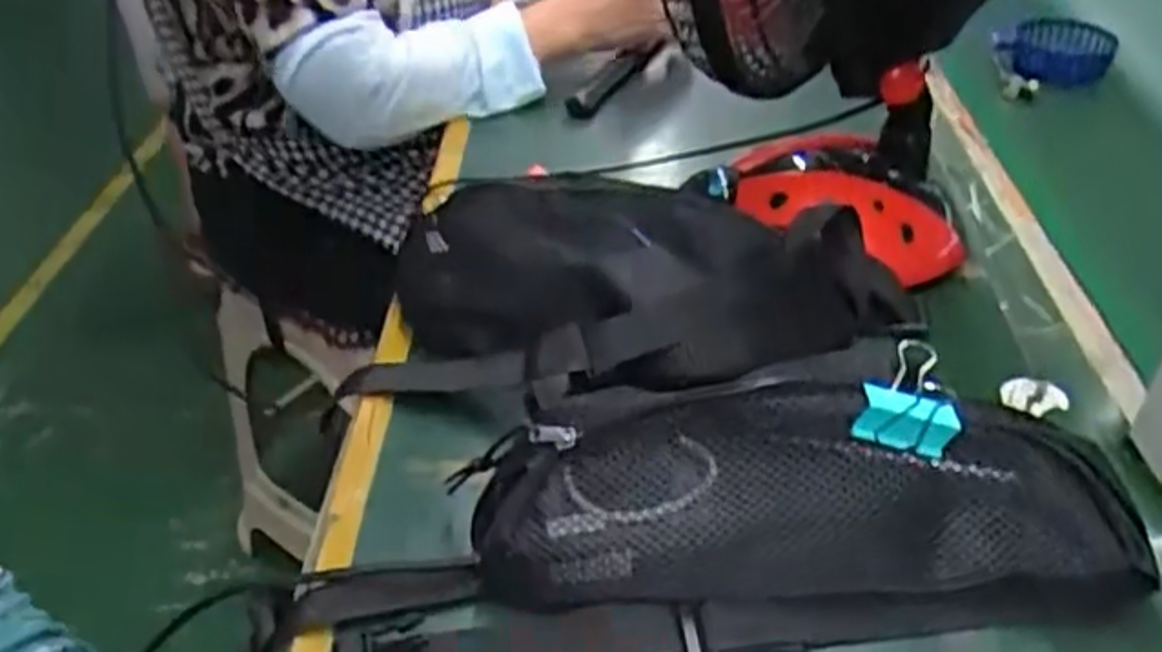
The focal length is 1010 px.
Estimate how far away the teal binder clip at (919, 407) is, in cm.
44.0
